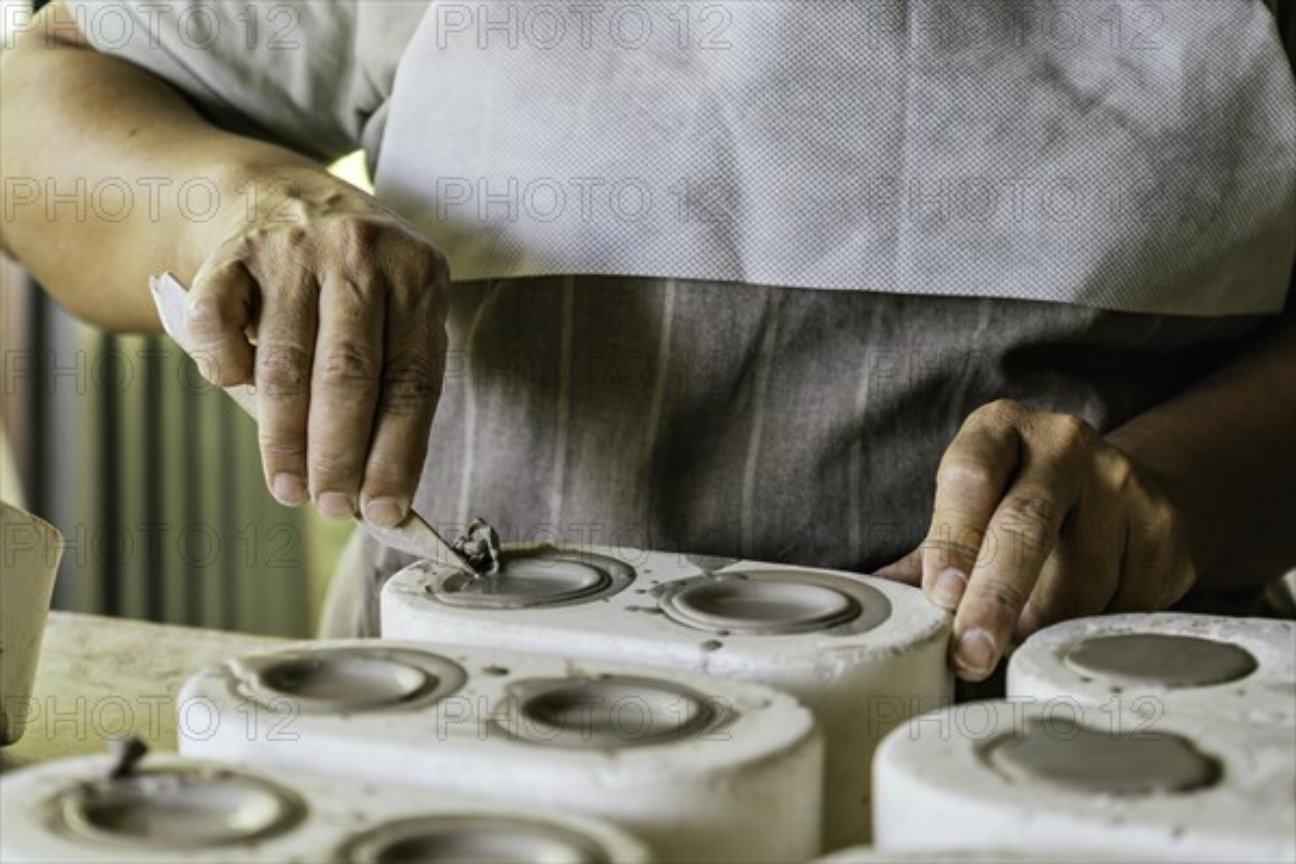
### Q: distance between the white ceramic mold at (716, 636) and the circular indentation in mold at (180, 808)?
About 286 millimetres

### Compare the depth of the white ceramic mold at (716, 636) and the circular indentation in mold at (180, 808); which is closer to the camera?
The circular indentation in mold

### Measure longest side of the circular indentation in mold at (180, 808).
About 96 millimetres

### What would a ruler say the white ceramic mold at (716, 636) is, lengthwise?
About 266 millimetres

